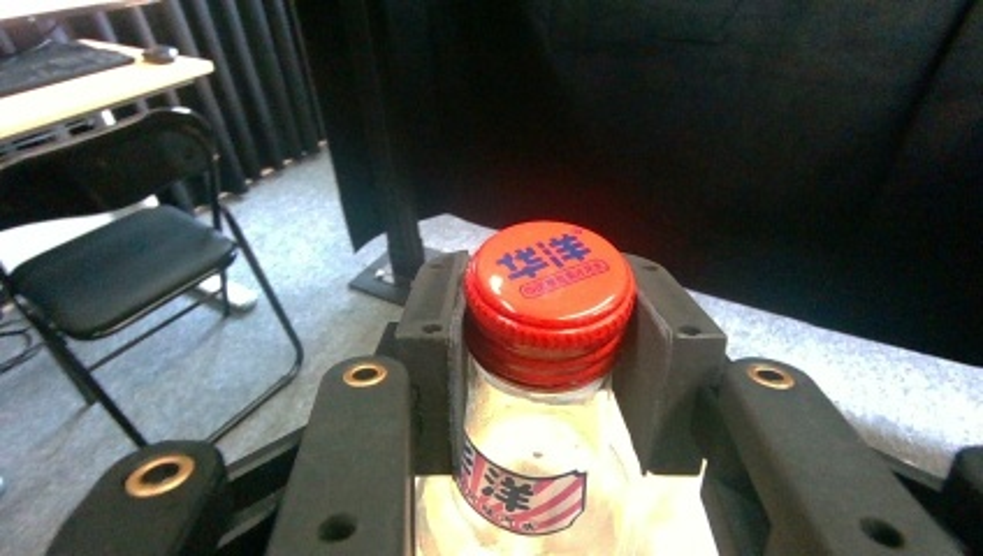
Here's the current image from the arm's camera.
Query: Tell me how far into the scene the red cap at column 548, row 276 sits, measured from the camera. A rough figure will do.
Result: From the viewpoint of this photo, the red cap at column 548, row 276 is 9cm away.
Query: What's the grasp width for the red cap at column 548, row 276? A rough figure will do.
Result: The real-world width of the red cap at column 548, row 276 is close to 3cm.
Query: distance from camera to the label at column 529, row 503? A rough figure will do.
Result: In camera coordinates, the label at column 529, row 503 has a depth of 10cm.
